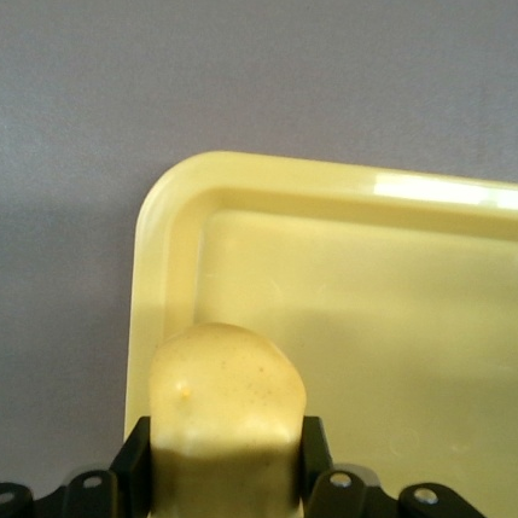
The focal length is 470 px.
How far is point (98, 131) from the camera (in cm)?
22.1
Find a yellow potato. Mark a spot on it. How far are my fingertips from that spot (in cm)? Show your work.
Where the fingertips would meet: pixel (230, 462), depth: about 16.4 cm
Yellow potato: pixel (227, 430), depth: about 12.8 cm
Forward = object depth - fingertip depth = 12.8 - 16.4 = -3.6 cm
Right of the fingertips: about 0.2 cm
Down from the fingertips: about -2.2 cm
Straight-line distance = sqrt(forward^2 + right^2 + down^2) = sqrt((-3.6)^2 + 0.2^2 + (-2.2)^2) = 4.2 cm
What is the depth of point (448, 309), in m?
0.231
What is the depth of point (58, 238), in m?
0.229
